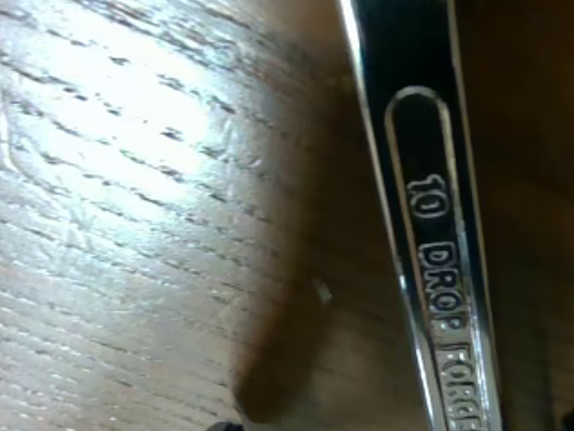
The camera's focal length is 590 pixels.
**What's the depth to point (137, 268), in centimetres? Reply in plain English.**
Point (137, 268) sits about 8.3 centimetres away.

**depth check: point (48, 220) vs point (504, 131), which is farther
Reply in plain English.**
It's point (48, 220).

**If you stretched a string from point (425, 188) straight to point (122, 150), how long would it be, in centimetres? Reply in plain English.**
approx 3.6 centimetres

